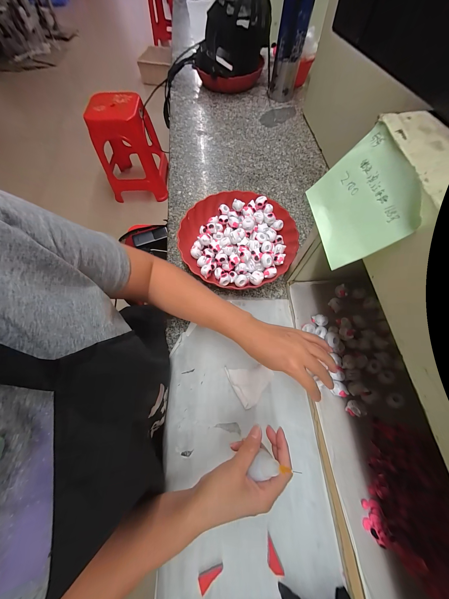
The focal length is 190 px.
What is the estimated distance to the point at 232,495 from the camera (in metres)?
0.200

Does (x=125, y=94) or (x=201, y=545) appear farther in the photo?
(x=125, y=94)

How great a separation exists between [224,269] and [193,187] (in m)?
0.280

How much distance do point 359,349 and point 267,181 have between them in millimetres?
460

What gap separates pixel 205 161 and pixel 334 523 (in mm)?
791

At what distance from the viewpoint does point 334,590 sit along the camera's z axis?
24.5 centimetres

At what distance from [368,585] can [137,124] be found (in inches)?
75.24

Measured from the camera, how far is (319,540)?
26.1 centimetres

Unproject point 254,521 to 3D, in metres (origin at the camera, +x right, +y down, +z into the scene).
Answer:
(0.042, 0.309, 0.271)

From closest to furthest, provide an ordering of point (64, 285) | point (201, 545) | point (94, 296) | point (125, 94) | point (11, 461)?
point (11, 461), point (64, 285), point (94, 296), point (201, 545), point (125, 94)

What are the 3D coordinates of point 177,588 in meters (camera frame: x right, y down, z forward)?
(-0.060, 0.369, 0.249)

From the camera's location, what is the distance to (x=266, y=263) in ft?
1.231

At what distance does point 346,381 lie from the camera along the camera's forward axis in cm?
31.9

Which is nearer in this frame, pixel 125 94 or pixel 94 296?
pixel 94 296

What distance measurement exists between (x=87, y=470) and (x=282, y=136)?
83.3 centimetres

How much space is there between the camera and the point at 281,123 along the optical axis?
0.628 metres

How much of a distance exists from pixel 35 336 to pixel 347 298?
43.8cm

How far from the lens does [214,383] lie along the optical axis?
33.6 cm

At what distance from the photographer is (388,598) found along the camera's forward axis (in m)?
0.228

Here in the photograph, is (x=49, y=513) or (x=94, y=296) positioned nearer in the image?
(x=49, y=513)

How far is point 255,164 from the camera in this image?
1.811 feet

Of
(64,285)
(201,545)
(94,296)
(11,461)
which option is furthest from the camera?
(201,545)

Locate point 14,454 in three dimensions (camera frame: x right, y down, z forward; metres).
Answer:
(-0.144, 0.107, 0.133)
